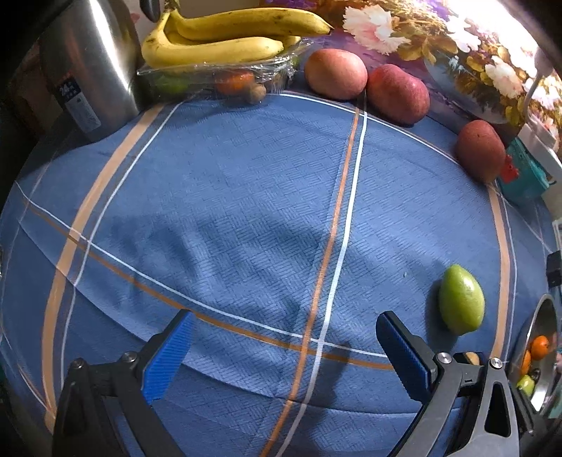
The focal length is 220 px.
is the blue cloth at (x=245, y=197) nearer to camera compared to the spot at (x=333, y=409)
No
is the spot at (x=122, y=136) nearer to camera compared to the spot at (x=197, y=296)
No
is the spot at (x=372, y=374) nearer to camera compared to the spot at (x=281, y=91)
Yes
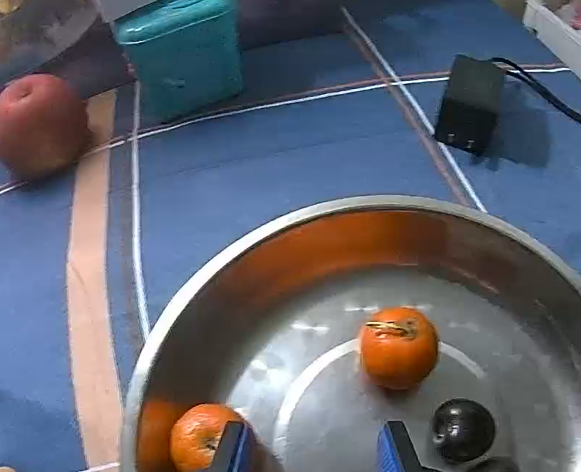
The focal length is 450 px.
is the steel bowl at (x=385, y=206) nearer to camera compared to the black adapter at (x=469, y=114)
Yes
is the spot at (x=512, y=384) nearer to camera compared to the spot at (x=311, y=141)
Yes
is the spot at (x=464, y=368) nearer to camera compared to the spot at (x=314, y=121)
Yes
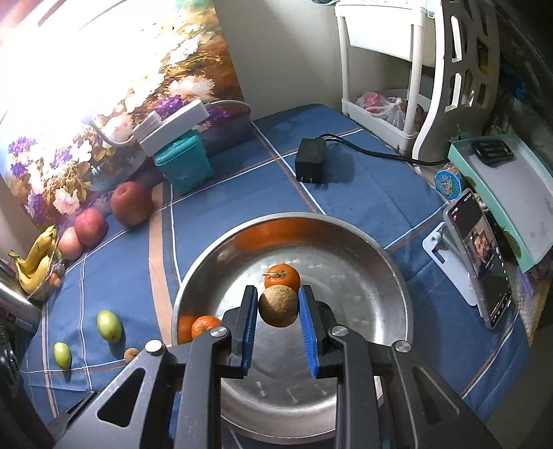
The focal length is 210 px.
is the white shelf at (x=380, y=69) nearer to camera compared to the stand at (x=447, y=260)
No
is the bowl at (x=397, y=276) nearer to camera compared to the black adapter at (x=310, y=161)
Yes
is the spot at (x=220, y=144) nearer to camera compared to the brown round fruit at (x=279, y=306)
No
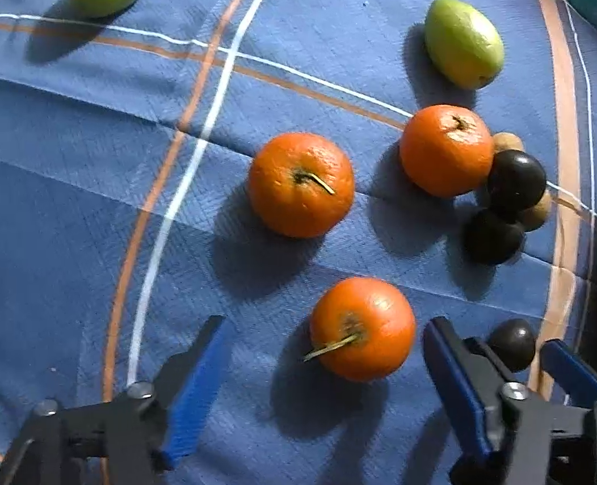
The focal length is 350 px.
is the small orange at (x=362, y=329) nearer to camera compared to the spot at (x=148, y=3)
Yes
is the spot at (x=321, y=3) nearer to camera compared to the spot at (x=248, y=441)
No
